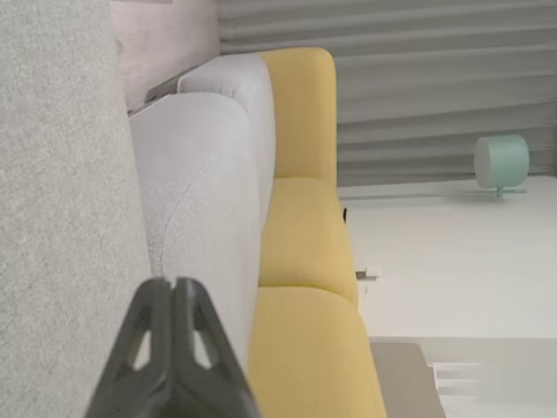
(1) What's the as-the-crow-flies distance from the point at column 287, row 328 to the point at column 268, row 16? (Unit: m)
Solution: 2.532 m.
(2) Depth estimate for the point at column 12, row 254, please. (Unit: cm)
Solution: 18.9 cm.
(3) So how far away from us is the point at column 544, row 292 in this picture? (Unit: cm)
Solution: 240.6 cm.
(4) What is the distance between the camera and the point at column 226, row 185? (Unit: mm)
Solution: 1009 mm.
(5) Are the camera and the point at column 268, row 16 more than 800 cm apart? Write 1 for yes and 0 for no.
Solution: 0
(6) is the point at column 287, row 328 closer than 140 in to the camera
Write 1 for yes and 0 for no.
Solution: 1
